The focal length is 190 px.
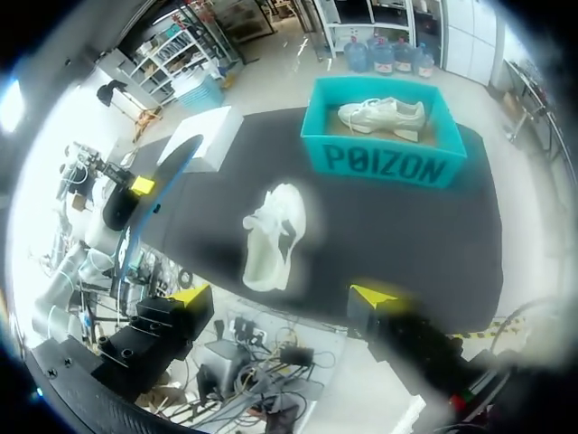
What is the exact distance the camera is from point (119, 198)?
25.3 cm

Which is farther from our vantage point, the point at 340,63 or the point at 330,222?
the point at 340,63

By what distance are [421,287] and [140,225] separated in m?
0.566

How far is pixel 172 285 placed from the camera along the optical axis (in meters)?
1.577

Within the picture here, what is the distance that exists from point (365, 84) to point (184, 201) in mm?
803

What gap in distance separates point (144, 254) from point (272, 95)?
2.452 m

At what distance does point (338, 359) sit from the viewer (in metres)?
0.874

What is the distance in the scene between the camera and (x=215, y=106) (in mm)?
2339

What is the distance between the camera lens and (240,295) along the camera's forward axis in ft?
1.665

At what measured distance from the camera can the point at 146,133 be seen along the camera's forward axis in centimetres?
348.3

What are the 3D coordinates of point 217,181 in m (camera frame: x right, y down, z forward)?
(-0.249, -0.145, 0.685)

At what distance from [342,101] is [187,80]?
246.3 cm

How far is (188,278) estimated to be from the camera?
1542 mm

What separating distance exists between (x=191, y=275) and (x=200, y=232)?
3.769 ft

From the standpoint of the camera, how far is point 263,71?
2401 mm

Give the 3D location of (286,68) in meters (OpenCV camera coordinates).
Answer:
(0.058, -2.277, 2.211)

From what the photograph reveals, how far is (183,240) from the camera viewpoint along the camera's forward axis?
25.76 inches

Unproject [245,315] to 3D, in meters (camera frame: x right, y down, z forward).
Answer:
(-0.249, 0.629, 1.132)

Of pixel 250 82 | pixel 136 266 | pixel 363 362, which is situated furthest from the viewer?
pixel 250 82

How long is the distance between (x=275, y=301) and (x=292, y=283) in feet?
0.223

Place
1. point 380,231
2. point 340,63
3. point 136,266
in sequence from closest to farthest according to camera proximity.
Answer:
point 380,231 < point 136,266 < point 340,63

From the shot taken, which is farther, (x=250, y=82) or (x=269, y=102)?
(x=250, y=82)

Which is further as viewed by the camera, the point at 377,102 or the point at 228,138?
the point at 228,138
